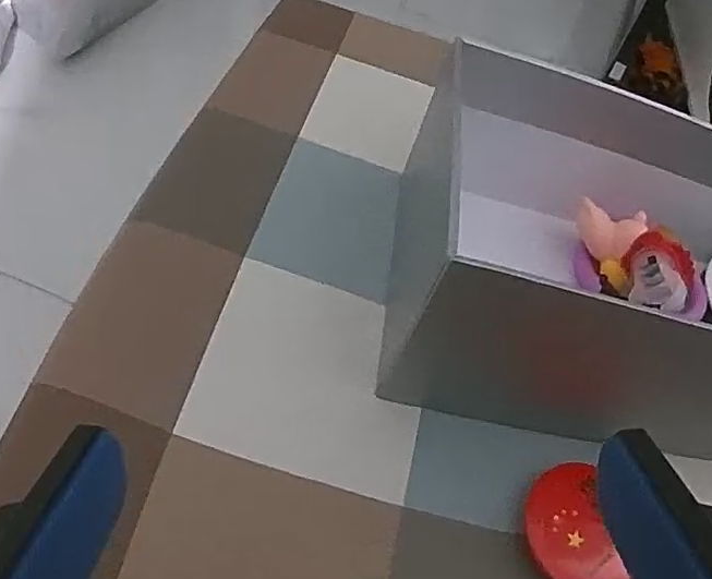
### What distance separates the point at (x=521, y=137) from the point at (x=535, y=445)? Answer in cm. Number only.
10.4

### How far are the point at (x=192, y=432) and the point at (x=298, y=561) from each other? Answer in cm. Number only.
4.3

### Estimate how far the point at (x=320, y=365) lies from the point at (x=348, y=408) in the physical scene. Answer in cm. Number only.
1.5

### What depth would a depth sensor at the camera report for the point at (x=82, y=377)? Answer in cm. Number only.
16.8

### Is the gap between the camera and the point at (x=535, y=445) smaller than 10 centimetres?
no

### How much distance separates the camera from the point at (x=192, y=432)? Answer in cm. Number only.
16.8

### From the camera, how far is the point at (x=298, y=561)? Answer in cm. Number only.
15.4

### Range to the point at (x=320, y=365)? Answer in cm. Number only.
18.9

